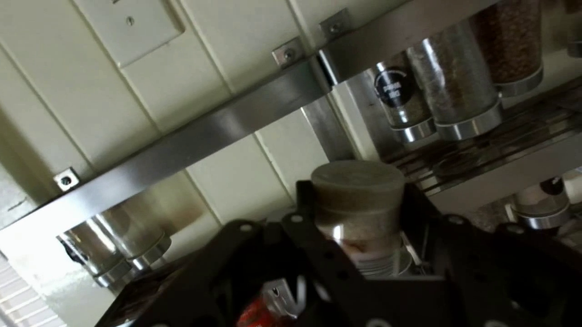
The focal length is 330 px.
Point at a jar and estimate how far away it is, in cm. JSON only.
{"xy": [447, 61], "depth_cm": 22.2}
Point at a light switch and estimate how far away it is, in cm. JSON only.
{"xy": [136, 25], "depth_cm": 29.0}
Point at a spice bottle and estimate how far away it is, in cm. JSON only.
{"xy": [398, 93], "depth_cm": 26.2}
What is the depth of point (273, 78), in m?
0.235
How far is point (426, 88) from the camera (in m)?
0.237
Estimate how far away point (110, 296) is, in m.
0.375
